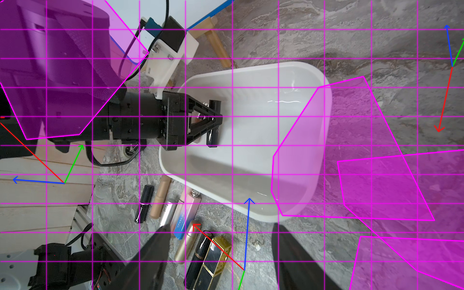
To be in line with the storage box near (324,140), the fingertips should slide 3.6 inches to the right.
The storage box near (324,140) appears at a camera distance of 5.8 inches.
